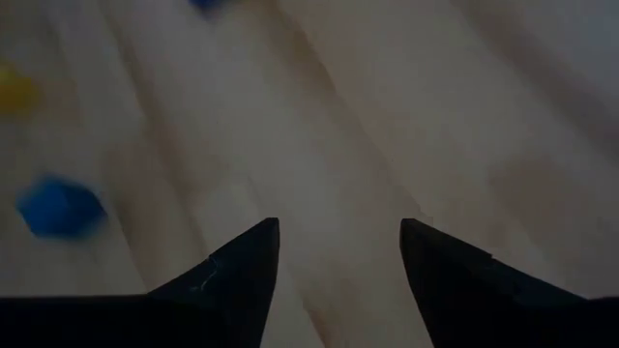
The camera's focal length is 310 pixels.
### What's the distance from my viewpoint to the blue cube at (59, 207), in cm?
Around 21 cm.

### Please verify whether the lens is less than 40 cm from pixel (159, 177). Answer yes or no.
Yes.

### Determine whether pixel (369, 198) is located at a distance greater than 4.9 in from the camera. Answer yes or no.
Yes.

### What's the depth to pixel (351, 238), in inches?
Close to 8 in.

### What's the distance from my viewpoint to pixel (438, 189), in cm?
20 cm from the camera.

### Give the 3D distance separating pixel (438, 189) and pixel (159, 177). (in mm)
approx 201 mm

